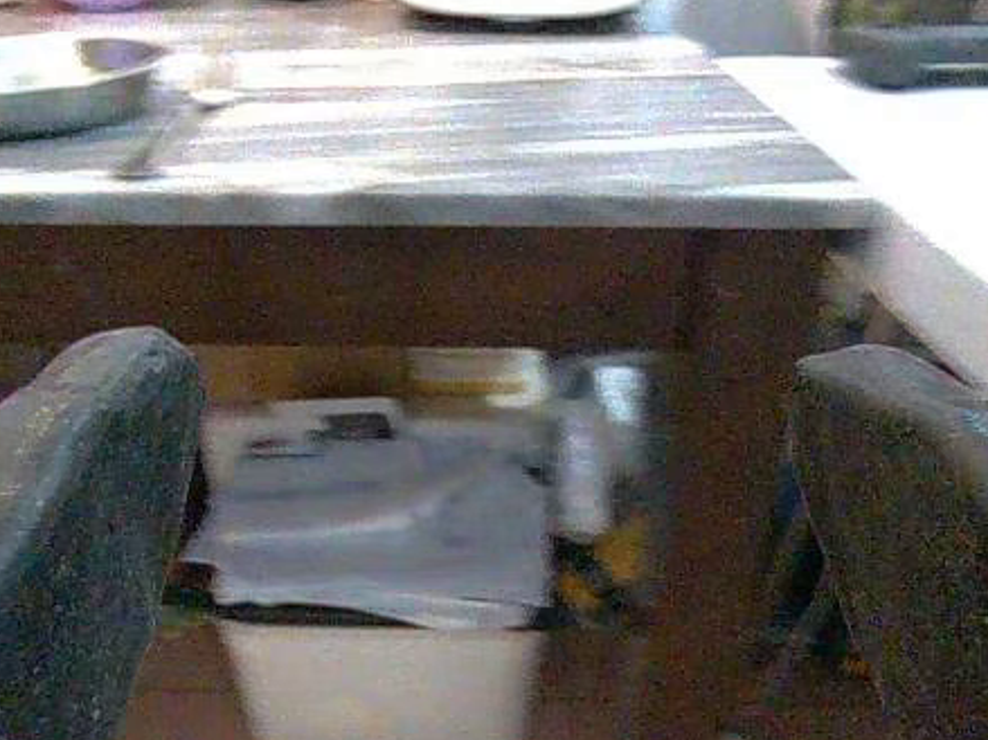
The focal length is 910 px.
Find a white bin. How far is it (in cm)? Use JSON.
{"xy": [379, 673], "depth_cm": 88.7}
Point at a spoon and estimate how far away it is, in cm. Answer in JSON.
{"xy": [156, 133], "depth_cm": 46.8}
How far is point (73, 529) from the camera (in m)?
0.07
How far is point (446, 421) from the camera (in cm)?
99.5
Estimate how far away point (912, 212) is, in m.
0.38
